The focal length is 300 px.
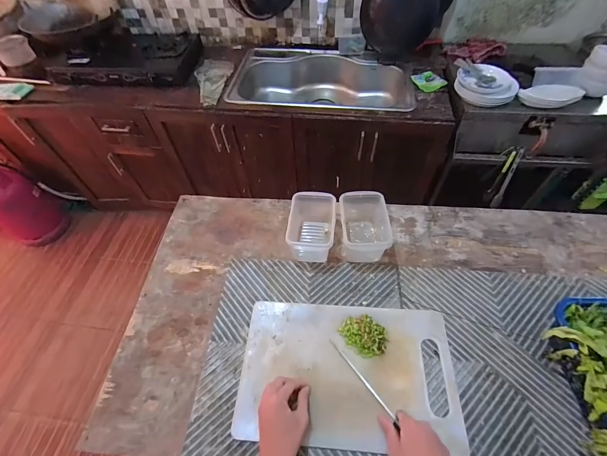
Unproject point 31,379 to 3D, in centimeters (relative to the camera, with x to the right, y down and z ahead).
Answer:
(-130.1, 72.4, 142.9)

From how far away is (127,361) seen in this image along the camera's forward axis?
0.613m

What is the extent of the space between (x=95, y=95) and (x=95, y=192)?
65.2cm

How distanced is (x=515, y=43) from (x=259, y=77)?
126.1 cm

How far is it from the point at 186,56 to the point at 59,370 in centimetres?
167.6

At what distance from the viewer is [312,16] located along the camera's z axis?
145.8 centimetres

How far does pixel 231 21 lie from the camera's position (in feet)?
5.089

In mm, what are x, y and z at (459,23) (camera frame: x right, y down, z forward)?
(736, -962, 1405)

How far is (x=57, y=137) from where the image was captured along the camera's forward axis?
1.700m

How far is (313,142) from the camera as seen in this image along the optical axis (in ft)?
4.560

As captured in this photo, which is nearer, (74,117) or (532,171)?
(532,171)

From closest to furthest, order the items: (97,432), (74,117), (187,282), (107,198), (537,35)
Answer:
(97,432) → (187,282) → (537,35) → (74,117) → (107,198)

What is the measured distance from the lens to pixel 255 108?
50.87 inches

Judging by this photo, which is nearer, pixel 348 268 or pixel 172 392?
pixel 172 392

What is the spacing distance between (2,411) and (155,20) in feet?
6.654

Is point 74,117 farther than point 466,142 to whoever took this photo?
Yes

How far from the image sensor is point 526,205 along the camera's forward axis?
1.541m

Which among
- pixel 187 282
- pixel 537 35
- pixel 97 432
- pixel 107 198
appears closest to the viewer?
pixel 97 432

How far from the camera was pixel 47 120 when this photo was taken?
1.602 m

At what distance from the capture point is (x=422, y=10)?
1.341 meters

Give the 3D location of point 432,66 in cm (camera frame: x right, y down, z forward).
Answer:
(60.6, -75.5, 140.1)

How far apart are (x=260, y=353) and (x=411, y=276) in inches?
14.46

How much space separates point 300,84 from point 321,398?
1.552 meters
